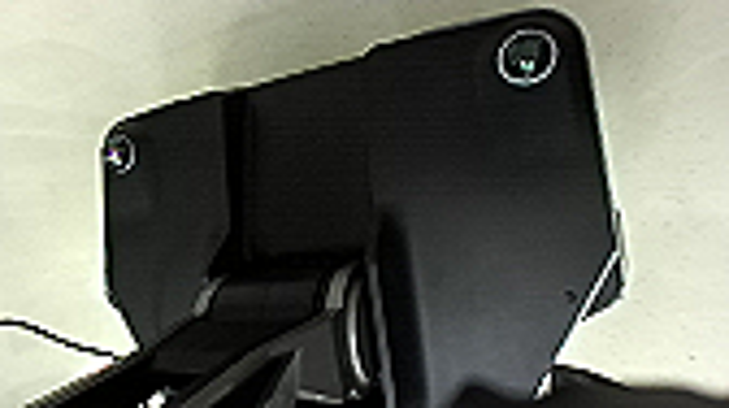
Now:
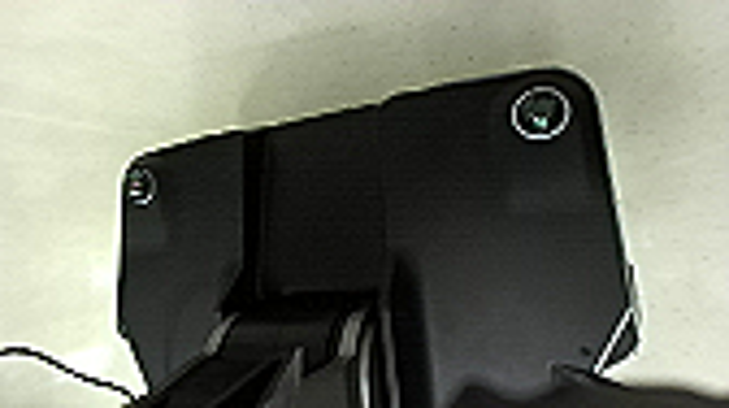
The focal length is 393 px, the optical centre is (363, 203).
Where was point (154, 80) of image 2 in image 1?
[120, 65]
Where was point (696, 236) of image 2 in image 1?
[679, 154]
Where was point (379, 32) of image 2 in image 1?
out of view
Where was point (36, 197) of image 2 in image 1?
[17, 200]
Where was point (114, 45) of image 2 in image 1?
[75, 33]
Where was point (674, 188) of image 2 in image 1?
[654, 109]
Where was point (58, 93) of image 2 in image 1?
[24, 90]
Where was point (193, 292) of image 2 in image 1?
[181, 261]
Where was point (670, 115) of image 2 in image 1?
[644, 35]
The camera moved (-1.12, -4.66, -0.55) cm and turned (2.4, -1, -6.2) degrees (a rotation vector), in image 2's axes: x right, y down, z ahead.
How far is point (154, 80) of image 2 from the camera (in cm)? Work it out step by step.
Same point in image 1: (120, 65)
Lens distortion: small
Without the rotation = (120, 65) rotated by (-2.4, 1, 6.2) degrees = (148, 60)
Parallax in y = 60 - 80 = -20 px
Pixels from centre = 60 - 203 = -143 px
Depth = (focal length * move down - pixels from centre * move ahead) / parallax = (393 * (-4.66) - (-143) * (-0.55)) / (-20) = (-1831.38 - 78.65) / (-20) = -1910.03 / (-20) = 95.5 cm
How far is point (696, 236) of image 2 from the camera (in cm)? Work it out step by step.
Same point in image 1: (679, 154)
Lens distortion: small
Without the rotation = (679, 154) rotated by (-2.4, 1, 6.2) degrees = (692, 205)
Parallax in y = 205 - 236 = -31 px
Pixels from centre = 205 - 203 = 2 px
Depth = (focal length * move down - pixels from centre * move ahead) / parallax = (393 * (-4.66) - 2 * (-0.55)) / (-31) = (-1831.38 - (-1.1)) / (-31) = -1830.28 / (-31) = 59.0 cm
